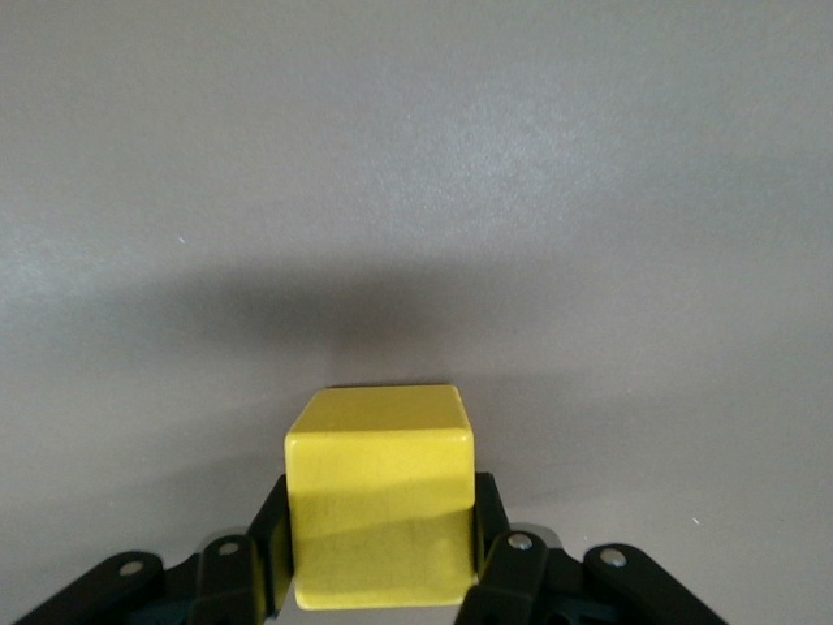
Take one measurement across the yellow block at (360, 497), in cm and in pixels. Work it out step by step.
Physical size ≈ 5.0 cm
Opposite edges: (290, 500), (474, 493)
Apparent size = √((474 − 290)² + (500 − 493)²) = 184 px
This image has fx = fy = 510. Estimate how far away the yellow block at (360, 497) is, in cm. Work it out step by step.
Distance from the camera = focal length × physical size ÷ apparent size = 510 × 5.0 ÷ 184 = 13.9 cm
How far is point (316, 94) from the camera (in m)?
0.16
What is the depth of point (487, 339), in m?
0.18
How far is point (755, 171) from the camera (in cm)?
17.0
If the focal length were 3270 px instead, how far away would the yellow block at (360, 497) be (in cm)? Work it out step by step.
Distance from the camera = focal length × physical size ÷ apparent size = 3270 × 5.0 ÷ 184 = 88.9 cm
